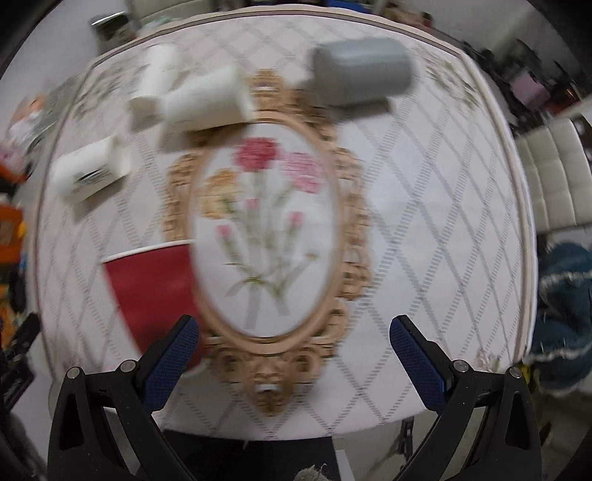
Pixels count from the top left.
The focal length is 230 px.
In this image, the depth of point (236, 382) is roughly 204mm.
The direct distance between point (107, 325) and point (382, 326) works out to 322mm.
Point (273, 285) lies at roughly 213mm from the camera.
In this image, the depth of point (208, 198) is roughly 216mm.
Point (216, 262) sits 212mm from the camera.
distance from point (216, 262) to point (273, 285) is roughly 60mm
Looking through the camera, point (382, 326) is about 216mm away.
